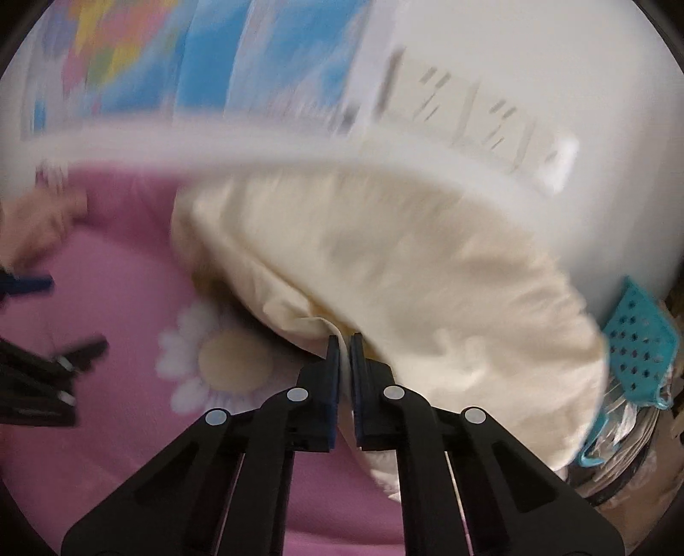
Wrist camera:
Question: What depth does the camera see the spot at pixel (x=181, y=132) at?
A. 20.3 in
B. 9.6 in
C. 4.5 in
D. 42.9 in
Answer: B

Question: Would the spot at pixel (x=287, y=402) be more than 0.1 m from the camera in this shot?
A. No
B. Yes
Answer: A

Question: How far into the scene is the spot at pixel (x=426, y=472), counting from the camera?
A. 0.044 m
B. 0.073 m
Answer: A

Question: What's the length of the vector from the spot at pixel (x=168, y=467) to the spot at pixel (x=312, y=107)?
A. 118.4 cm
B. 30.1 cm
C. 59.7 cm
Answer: B

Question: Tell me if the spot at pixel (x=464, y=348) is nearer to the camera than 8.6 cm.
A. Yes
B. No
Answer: B

